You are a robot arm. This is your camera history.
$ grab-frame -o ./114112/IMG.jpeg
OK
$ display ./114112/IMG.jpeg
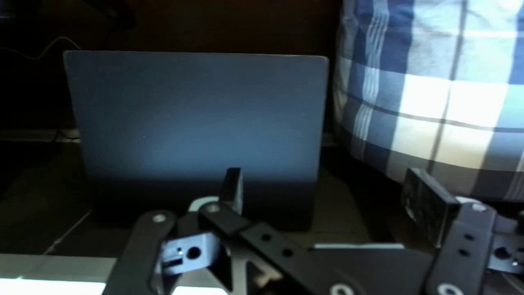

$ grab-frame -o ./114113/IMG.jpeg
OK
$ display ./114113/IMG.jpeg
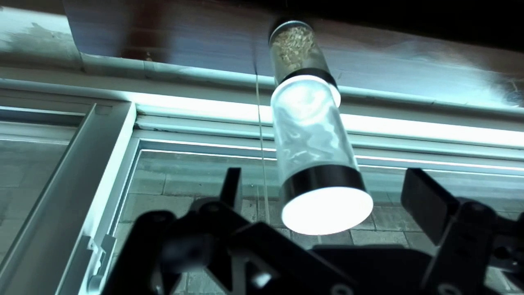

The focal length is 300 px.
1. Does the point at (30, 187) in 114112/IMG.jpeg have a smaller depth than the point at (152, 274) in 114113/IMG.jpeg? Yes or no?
no
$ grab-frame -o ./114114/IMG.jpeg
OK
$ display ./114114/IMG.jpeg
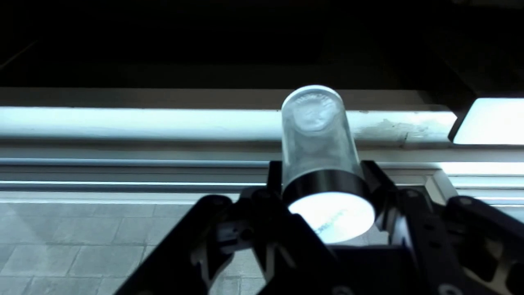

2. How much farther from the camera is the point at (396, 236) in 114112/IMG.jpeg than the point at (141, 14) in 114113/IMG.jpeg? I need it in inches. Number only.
14.3
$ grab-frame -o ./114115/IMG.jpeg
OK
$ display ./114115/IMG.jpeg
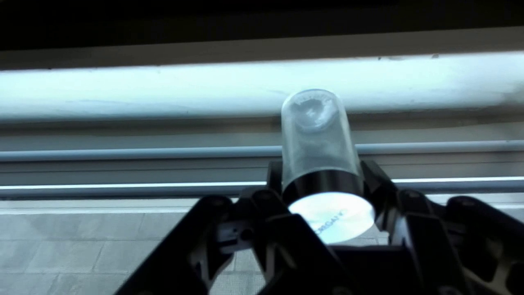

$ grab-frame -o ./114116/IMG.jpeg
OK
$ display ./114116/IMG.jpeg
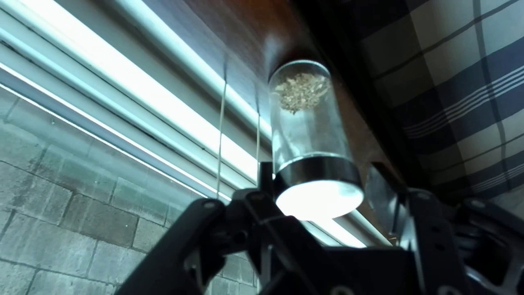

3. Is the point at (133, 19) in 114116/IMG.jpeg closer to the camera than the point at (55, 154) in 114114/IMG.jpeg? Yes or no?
yes
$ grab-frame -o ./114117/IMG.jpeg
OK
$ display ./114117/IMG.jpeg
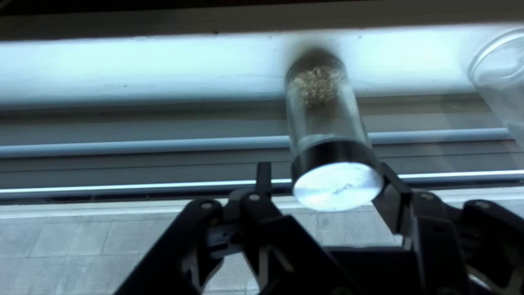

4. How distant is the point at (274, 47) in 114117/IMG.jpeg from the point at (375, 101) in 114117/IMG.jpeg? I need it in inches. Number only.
3.6
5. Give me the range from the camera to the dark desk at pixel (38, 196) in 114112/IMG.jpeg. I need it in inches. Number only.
28.8
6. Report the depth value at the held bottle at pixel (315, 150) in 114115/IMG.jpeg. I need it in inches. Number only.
6.2
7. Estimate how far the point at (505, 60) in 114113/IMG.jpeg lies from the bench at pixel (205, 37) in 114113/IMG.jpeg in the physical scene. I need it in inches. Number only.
12.1
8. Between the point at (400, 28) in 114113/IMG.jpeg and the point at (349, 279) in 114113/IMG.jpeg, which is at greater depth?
point at (400, 28) in 114113/IMG.jpeg
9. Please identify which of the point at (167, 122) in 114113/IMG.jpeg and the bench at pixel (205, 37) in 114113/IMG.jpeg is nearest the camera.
bench at pixel (205, 37) in 114113/IMG.jpeg
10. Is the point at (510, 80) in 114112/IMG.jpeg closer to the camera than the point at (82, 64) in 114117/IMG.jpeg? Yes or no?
no
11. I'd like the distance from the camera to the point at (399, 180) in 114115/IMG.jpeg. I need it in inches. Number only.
10.0
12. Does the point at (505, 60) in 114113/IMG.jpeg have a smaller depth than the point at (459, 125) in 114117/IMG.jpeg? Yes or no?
no
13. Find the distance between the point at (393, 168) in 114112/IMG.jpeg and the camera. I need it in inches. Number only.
25.1
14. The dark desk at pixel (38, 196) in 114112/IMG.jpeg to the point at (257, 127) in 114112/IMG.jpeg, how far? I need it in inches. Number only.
23.0
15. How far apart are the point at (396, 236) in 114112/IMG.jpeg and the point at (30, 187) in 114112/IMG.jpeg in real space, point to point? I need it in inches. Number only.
34.7
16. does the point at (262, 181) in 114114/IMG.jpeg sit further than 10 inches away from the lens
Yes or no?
yes
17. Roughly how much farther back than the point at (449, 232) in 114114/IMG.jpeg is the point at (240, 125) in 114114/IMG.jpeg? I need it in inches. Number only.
11.1
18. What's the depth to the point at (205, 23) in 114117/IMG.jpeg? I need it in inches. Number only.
7.3
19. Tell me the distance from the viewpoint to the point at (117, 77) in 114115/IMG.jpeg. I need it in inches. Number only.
9.5
